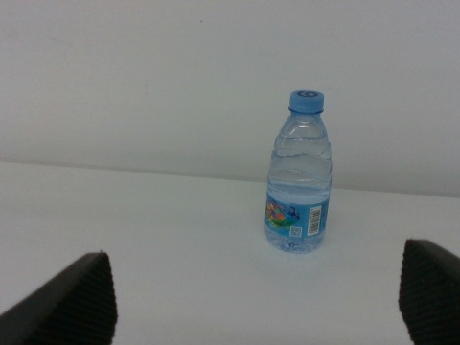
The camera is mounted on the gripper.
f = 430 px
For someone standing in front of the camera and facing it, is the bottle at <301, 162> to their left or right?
left

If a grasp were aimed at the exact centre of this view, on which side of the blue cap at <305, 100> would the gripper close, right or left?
left

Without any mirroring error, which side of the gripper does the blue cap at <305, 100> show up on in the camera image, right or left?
right

